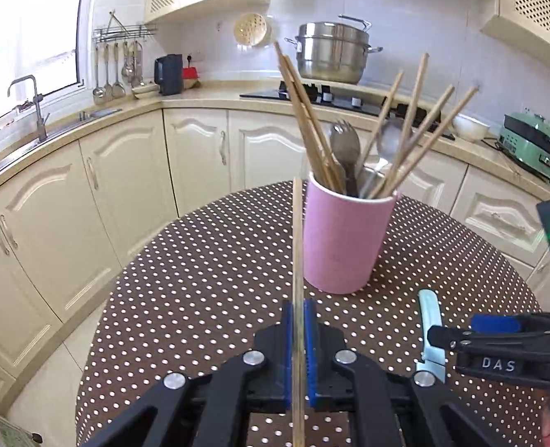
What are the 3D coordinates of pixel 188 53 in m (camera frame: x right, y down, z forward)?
(-0.631, -1.207, 1.429)

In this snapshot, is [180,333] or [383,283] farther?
[383,283]

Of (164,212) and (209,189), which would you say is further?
(164,212)

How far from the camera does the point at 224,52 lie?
1325 mm

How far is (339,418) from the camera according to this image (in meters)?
0.143

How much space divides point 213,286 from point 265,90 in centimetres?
101.0

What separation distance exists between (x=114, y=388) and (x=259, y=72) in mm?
1538

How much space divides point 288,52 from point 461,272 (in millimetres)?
1356

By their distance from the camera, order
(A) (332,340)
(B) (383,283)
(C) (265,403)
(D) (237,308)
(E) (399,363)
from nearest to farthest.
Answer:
(C) (265,403) < (A) (332,340) < (E) (399,363) < (D) (237,308) < (B) (383,283)

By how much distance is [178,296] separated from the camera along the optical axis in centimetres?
23.9

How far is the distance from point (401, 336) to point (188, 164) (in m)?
1.119

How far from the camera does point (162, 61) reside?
1035mm

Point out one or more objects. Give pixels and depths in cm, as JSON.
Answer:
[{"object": "pink cup", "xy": [345, 242], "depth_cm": 20.9}, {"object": "knife", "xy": [430, 308], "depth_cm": 21.6}, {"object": "steel pot", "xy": [330, 56], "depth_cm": 77.3}, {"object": "wooden chopstick", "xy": [298, 265], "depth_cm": 13.5}]

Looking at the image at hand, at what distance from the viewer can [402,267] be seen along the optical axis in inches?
10.90

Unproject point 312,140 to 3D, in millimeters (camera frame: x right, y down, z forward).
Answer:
(32, -74, 215)

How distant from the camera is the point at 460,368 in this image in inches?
4.49

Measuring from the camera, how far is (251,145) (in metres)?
0.893

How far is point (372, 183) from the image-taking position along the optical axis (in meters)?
0.231
